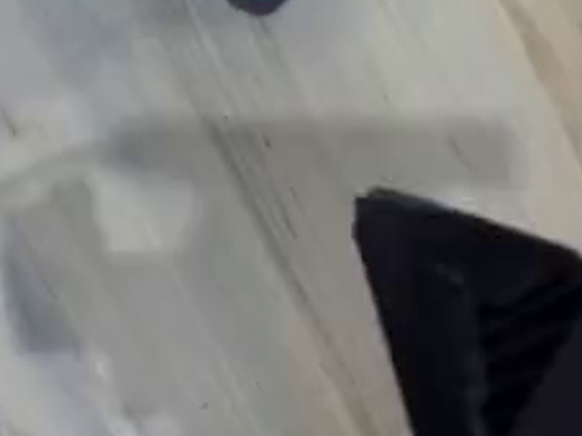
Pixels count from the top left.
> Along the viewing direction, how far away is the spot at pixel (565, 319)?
13.1 centimetres
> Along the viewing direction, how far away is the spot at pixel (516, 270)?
14.1 centimetres
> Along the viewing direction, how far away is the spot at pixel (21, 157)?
39.8 centimetres
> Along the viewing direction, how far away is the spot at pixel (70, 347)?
41.3 centimetres
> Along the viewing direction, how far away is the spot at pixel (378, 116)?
41.4 centimetres
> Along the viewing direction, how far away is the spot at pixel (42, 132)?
39.7 centimetres
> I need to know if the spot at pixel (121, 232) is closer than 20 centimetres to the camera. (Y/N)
N
